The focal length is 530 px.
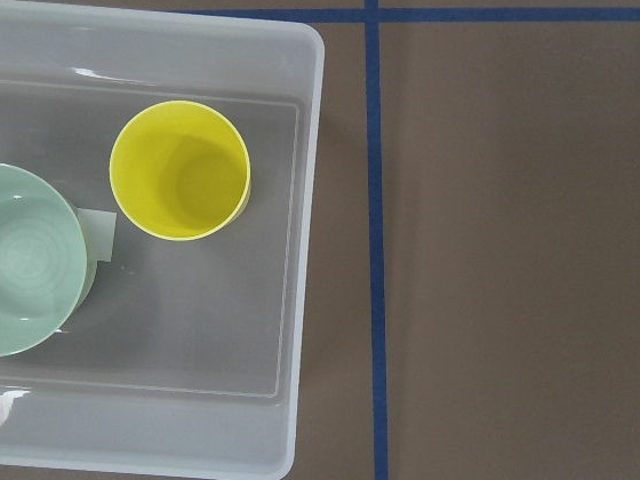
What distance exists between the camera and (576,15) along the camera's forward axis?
380 mm

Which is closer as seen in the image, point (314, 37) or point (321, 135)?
point (314, 37)

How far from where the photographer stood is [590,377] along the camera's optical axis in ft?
1.229

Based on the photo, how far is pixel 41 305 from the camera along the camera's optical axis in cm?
37.0

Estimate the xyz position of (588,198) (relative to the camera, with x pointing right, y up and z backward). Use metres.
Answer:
(0.192, 0.030, -0.377)

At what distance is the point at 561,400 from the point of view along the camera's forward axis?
0.374 m

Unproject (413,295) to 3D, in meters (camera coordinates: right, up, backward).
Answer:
(0.066, -0.039, -0.375)

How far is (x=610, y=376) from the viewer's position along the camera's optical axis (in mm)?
375

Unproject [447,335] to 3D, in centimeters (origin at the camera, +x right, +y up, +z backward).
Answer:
(9.1, -6.8, -37.4)

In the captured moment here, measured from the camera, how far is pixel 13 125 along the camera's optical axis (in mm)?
375

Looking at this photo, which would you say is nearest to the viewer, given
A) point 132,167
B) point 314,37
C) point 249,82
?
point 314,37

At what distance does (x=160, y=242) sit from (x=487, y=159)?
0.781 ft

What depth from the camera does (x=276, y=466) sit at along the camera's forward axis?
11.12 inches

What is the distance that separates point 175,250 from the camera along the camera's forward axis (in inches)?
14.76

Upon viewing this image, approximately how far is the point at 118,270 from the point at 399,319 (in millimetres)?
200

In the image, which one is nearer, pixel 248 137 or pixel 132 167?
pixel 132 167

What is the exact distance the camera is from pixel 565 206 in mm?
377

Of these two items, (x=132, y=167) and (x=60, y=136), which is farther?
(x=60, y=136)

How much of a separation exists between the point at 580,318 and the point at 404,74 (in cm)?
21.4

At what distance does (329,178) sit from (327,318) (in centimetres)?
9.9

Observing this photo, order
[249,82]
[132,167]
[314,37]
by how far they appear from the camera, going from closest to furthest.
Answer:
[314,37] < [132,167] < [249,82]

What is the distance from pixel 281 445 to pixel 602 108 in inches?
12.51

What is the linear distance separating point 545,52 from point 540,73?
16 mm
